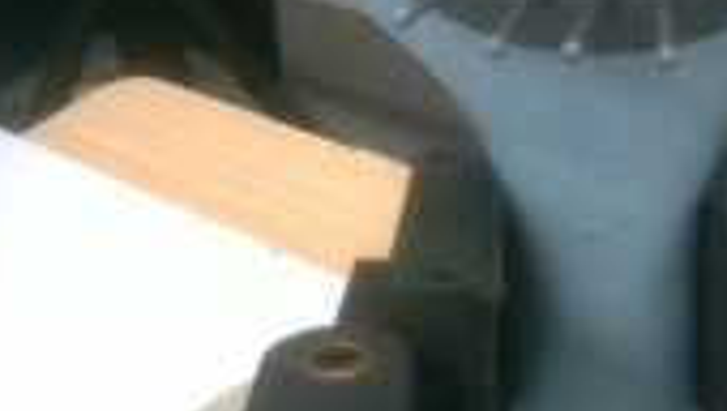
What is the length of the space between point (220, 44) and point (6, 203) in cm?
120.7

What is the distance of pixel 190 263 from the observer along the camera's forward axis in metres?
0.418

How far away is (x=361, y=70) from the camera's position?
1840mm

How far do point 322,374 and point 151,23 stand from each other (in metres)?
1.612

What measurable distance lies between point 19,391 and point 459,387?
32.5 cm

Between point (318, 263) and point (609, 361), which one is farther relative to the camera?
point (318, 263)

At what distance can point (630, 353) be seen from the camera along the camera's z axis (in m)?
0.089

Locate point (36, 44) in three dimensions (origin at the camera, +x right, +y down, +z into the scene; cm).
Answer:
(-47.1, -23.8, 143.6)

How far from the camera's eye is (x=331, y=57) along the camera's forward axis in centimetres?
188.5

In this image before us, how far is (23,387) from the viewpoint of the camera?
37.2 cm

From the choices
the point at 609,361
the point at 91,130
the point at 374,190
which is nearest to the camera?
the point at 609,361

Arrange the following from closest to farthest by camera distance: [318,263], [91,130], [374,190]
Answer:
[318,263] → [374,190] → [91,130]

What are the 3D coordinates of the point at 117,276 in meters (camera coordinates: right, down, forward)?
(-0.101, 0.029, 0.415)

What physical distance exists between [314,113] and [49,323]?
1405 mm

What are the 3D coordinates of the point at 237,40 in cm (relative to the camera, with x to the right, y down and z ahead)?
(-21.4, -29.0, 166.5)

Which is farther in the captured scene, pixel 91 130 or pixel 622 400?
pixel 91 130

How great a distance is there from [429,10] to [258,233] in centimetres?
36.8

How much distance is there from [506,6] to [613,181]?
0.019 meters

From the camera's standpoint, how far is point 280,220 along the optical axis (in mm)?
456

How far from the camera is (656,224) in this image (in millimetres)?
86

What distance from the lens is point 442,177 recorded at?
0.095m

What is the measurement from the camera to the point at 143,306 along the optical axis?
400 mm
